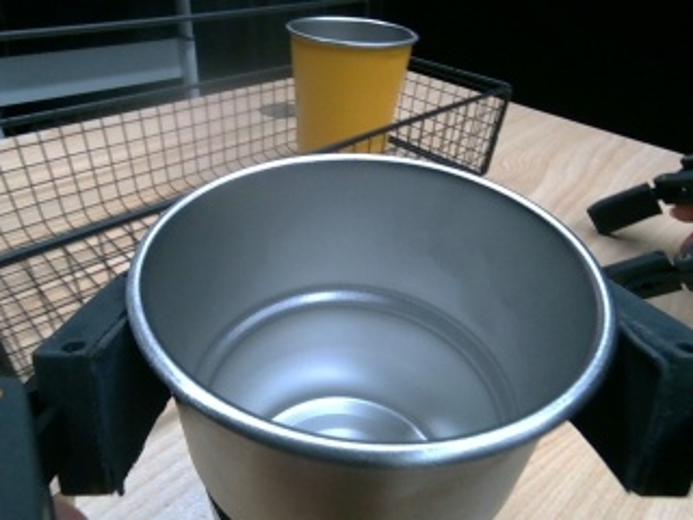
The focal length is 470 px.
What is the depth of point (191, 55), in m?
1.784
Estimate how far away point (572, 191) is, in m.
0.390
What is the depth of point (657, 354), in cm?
6.2
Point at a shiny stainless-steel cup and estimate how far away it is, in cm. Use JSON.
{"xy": [373, 315], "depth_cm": 12.5}
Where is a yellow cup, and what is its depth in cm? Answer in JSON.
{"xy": [349, 50], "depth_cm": 27.5}
